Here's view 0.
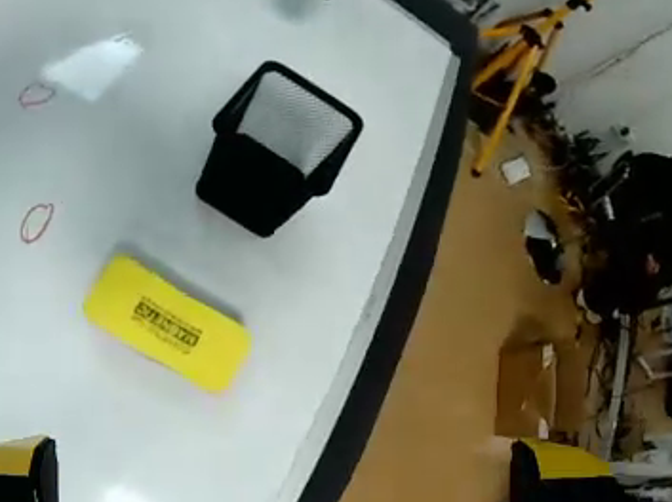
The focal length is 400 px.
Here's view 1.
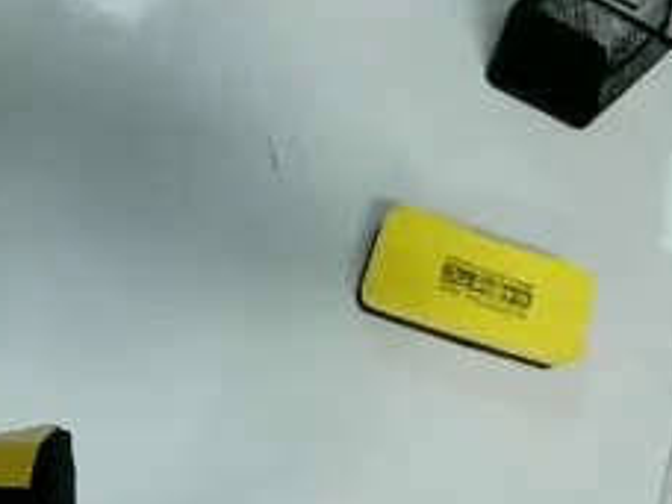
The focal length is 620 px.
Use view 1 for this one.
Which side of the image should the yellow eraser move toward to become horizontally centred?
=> Left.
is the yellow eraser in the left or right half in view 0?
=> Left.
